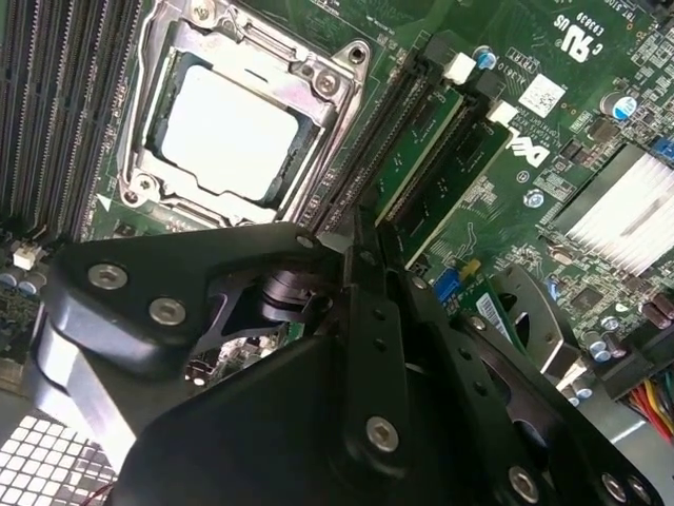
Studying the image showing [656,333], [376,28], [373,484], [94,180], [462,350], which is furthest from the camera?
[656,333]

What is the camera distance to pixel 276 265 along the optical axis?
0.11m

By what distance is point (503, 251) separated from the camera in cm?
18.9

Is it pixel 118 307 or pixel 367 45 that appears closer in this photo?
pixel 118 307

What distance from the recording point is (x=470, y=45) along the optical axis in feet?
0.47

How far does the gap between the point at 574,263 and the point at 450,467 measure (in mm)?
154

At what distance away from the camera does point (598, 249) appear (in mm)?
175

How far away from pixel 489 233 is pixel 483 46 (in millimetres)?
77

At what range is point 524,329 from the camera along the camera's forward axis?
0.482ft

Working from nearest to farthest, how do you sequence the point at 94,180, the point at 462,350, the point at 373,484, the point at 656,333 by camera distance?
the point at 373,484 → the point at 462,350 → the point at 94,180 → the point at 656,333

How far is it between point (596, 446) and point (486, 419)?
0.109 ft

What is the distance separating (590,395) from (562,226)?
11.6 cm

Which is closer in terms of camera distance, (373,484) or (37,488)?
(373,484)

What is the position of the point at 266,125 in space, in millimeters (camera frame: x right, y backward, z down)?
(-25, -153, -46)

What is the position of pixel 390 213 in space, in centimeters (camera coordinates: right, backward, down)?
(2.3, -17.7, -1.5)

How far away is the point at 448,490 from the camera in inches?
2.62

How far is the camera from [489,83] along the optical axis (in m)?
0.13

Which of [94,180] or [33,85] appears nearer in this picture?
[33,85]

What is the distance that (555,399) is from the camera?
0.10m

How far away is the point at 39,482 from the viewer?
183 millimetres

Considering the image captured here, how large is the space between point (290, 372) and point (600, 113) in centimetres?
15.3

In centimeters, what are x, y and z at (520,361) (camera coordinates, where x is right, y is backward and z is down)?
(5.0, -11.2, 3.0)

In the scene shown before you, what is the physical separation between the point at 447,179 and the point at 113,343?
12.3 cm
